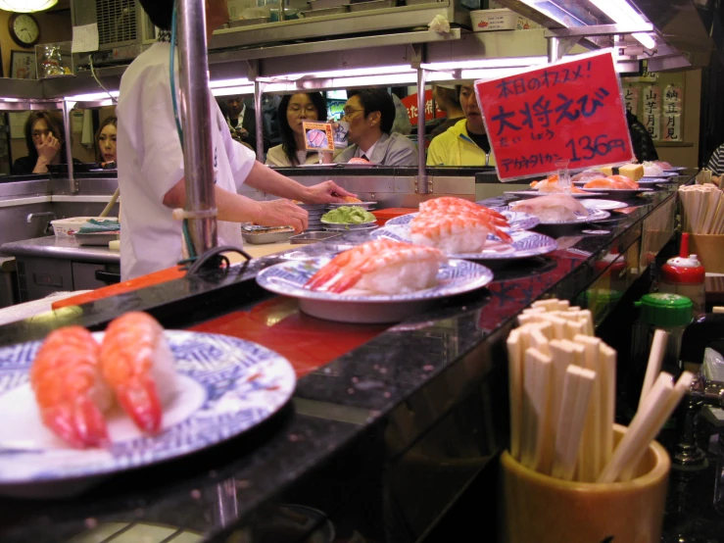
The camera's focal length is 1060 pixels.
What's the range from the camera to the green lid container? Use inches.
43.1 inches
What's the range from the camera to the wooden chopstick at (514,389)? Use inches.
26.4 inches
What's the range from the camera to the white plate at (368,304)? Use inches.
27.7 inches
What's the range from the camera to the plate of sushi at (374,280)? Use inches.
27.4 inches
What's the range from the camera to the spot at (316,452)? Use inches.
20.0 inches
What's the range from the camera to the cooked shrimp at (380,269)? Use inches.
27.3 inches
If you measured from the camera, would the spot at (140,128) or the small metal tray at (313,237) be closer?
The spot at (140,128)
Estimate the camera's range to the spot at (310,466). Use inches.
19.6 inches
